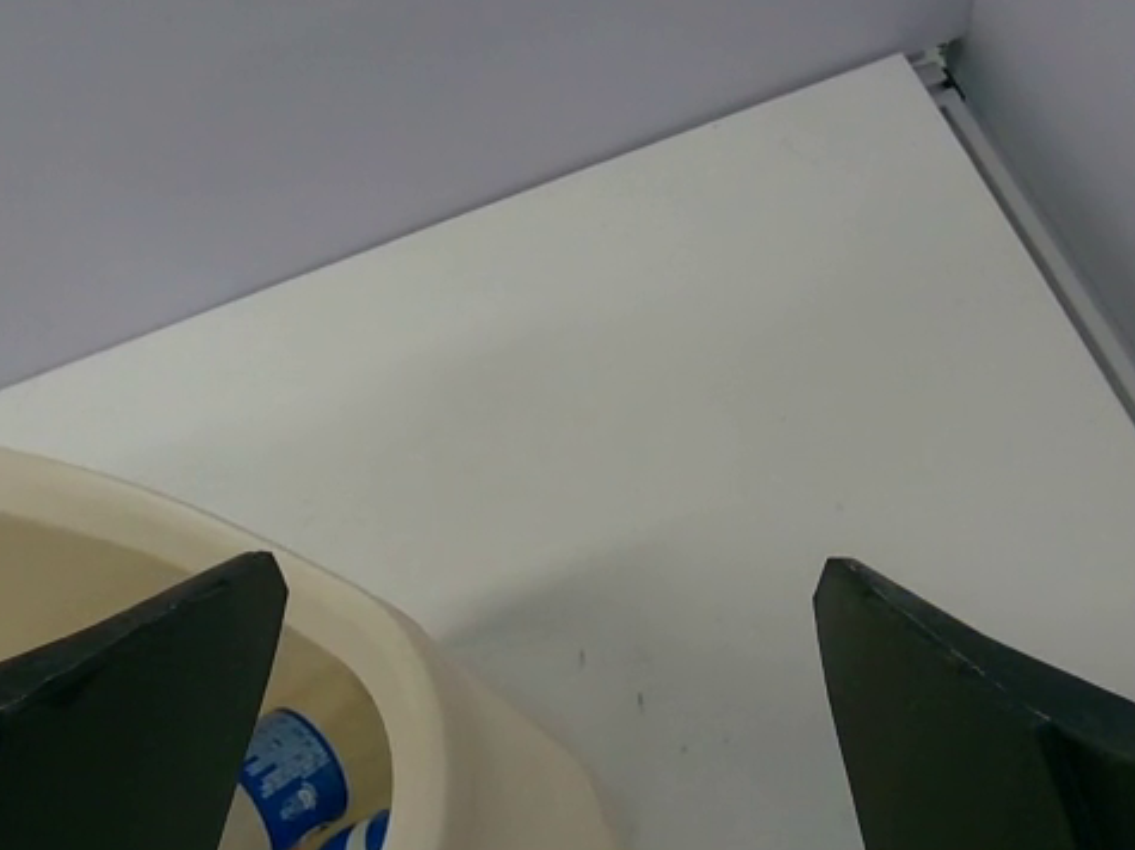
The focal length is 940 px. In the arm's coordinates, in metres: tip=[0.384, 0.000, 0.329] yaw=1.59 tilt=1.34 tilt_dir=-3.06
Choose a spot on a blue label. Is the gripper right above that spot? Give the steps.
Blue label: at (290, 774)
Spot straight below the gripper: (742, 801)
Offset right in the image ≈ -0.176 m
Offset up in the image ≈ 0.003 m
Image right, in the arm's axes = (cos(yaw), sin(yaw)) = (cos(1.59), sin(1.59)) = (-0.019, 1.000)
Image up, in the arm's axes = (-sin(yaw), cos(yaw)) = (-1.000, -0.019)
Move = offset right · image right + offset up · image up = -0.176 · (-0.019, 1.000) + 0.003 · (-1.000, -0.019) = (0.000, -0.176) m
New position = tip + move = (0.384, 0.000) + (0.000, -0.176) = (0.384, -0.176) m
Distance to move = √(0.000² + (-0.176)²) = 0.176 m
Lined up (within 0.02 m)? 0.176 ≥ 0.02, so no
